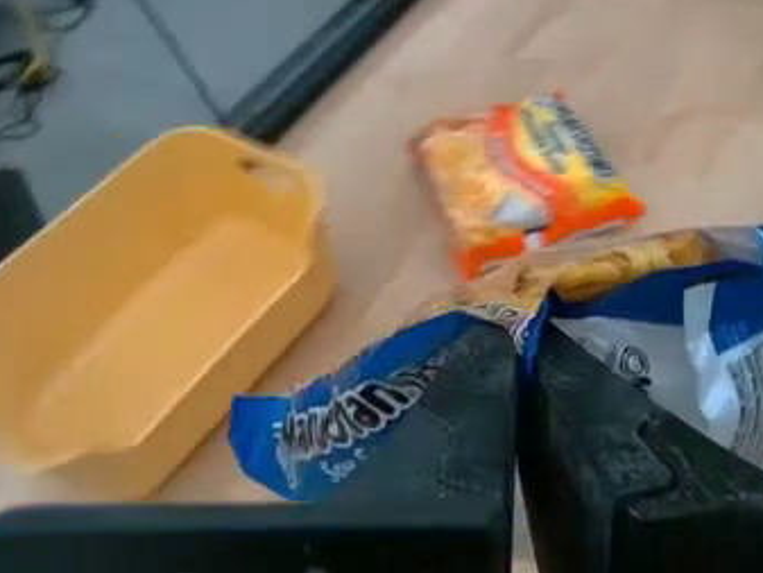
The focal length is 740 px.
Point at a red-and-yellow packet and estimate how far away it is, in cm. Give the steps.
Position in the image: (530, 189)
Endpoints: (439, 204), (598, 149)
Span in pixels = sqrt((598 - 439)^2 + (204 - 149)^2) = 168 px
True span: about 10.0 cm
Distance = focal length * true span / span in pixels = 740 * 10.0 / 168 = 44.0 cm
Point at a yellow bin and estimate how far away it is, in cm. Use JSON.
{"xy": [98, 347], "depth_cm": 44.8}
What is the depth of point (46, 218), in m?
1.93
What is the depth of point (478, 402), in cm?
7.5
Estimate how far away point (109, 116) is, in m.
2.20
